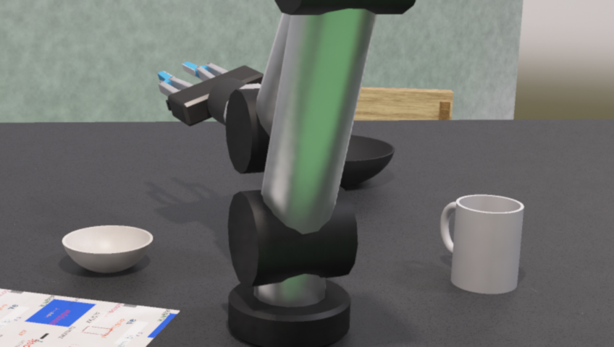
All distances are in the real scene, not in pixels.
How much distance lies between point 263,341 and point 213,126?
1011 millimetres

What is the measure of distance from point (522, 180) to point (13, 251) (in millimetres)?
790

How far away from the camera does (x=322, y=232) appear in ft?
2.900

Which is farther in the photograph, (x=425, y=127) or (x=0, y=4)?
(x=0, y=4)

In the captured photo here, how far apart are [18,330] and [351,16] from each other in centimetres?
43.8

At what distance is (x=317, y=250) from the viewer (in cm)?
88.3

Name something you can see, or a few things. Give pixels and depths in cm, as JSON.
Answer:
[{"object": "mug", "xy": [484, 242], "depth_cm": 103.2}]

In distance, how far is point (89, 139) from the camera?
1.719 metres

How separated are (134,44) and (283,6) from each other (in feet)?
11.664

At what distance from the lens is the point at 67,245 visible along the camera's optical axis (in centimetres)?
106.2

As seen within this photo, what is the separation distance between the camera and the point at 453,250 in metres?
1.069

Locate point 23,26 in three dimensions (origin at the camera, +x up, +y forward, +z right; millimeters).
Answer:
(583, 3848, -1121)

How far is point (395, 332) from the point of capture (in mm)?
937

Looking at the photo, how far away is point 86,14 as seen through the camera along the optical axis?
402.9 centimetres

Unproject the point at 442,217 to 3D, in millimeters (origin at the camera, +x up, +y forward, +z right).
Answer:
(-50, 1115, 156)

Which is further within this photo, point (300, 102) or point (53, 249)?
point (53, 249)

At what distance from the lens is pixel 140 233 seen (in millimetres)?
1121
